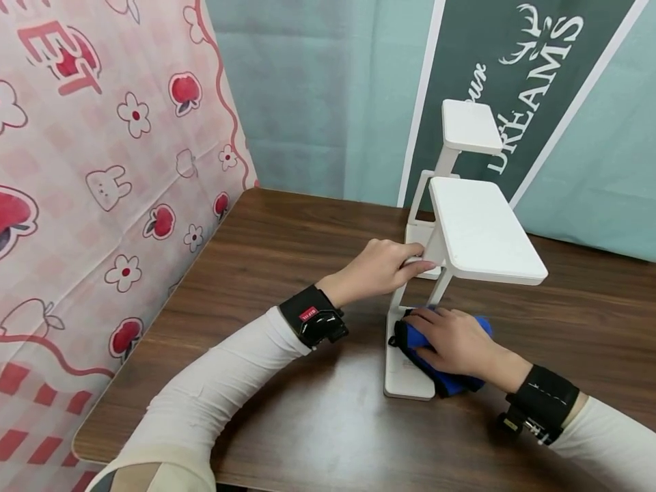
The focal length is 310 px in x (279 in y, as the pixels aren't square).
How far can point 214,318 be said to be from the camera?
54.2 centimetres

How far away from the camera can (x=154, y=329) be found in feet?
1.724

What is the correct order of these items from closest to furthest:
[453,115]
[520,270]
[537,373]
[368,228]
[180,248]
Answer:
1. [520,270]
2. [537,373]
3. [453,115]
4. [180,248]
5. [368,228]

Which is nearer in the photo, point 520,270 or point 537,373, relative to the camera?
point 520,270

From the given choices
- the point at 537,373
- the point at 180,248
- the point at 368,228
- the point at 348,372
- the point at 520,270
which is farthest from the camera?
the point at 368,228

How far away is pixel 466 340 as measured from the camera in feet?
1.294

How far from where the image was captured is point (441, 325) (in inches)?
16.69

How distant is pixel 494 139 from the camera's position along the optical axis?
38.2 centimetres

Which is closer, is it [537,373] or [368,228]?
[537,373]

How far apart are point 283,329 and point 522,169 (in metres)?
0.573

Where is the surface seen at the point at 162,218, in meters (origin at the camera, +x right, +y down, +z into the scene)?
(-0.281, -0.053, 0.575)

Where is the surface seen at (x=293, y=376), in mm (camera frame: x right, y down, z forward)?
(-49, 212, 469)

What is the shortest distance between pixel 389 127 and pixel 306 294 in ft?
1.345

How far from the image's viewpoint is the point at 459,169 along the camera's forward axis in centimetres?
55.8

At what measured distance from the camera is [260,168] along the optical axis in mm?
739

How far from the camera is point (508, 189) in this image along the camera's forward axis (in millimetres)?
640

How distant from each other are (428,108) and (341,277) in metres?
0.393

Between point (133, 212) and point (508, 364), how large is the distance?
57.1 centimetres

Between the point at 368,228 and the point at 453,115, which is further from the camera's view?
the point at 368,228

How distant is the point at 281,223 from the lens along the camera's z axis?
0.704m

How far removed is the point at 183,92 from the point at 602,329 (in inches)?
33.84

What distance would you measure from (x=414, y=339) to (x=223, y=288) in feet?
1.141

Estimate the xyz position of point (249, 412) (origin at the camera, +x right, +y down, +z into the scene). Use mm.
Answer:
(-105, 249, 439)
